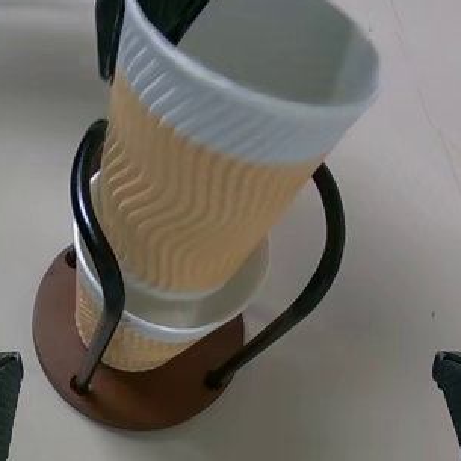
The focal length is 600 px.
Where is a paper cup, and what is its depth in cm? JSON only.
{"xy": [224, 120], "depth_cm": 12.8}
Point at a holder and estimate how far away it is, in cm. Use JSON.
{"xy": [163, 396], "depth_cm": 28.0}
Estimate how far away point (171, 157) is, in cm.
14.3
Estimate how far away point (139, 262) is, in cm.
18.2
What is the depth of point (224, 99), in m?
0.124
